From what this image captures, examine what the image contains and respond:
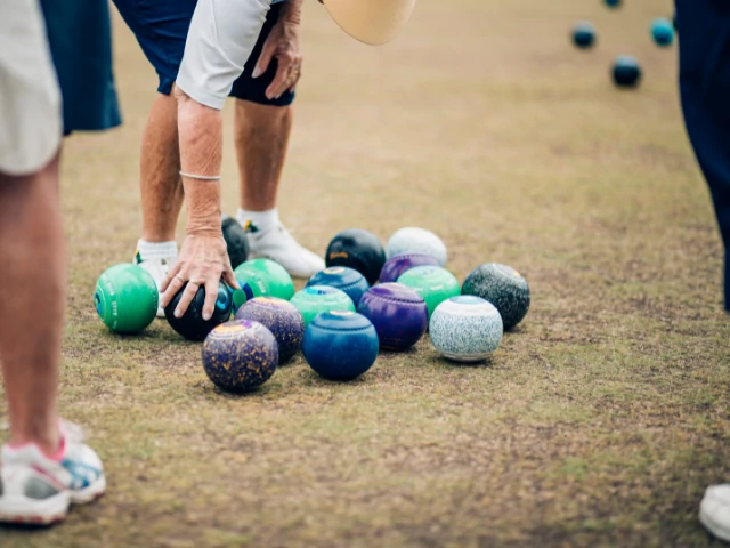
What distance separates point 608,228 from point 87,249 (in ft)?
9.90

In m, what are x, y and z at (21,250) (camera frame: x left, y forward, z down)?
(0.79, 1.97, -0.05)

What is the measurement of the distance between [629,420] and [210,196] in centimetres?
170

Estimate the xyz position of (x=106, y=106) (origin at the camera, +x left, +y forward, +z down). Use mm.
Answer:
(845, 2820, -547)

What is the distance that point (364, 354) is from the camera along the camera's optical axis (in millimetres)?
2938

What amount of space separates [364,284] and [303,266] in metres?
0.78

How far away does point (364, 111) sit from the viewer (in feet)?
28.3

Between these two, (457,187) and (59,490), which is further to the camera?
(457,187)

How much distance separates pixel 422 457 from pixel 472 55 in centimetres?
1014

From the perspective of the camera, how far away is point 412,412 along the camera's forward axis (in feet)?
9.02

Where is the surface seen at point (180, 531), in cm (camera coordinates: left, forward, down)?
(44, 205, 61)

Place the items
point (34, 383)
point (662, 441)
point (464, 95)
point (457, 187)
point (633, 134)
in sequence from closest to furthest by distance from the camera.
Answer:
1. point (34, 383)
2. point (662, 441)
3. point (457, 187)
4. point (633, 134)
5. point (464, 95)

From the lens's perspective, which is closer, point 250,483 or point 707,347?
point 250,483

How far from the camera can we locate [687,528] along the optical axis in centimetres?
213

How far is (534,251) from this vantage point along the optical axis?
4.74 m

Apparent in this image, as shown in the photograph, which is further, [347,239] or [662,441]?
[347,239]

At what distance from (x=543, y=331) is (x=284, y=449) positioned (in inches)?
59.8

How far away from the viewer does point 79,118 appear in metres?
2.74

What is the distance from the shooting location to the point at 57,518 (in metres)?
2.06

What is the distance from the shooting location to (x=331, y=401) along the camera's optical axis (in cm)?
283

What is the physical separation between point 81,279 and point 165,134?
2.92ft

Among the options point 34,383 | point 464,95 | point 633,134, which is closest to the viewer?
point 34,383

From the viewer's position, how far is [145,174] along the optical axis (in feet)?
12.2
